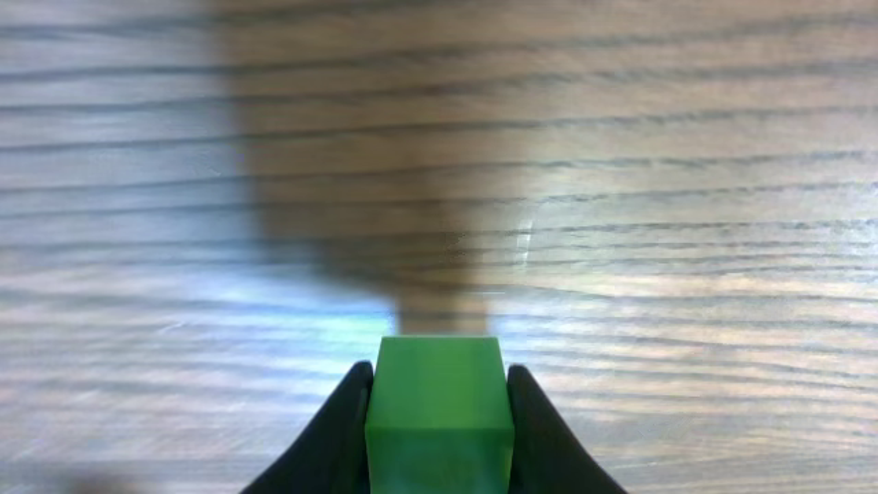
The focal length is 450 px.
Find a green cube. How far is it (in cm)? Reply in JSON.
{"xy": [441, 430], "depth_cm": 7.3}
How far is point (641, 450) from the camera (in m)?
0.150
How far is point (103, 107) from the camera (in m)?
0.092
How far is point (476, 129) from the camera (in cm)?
9.8
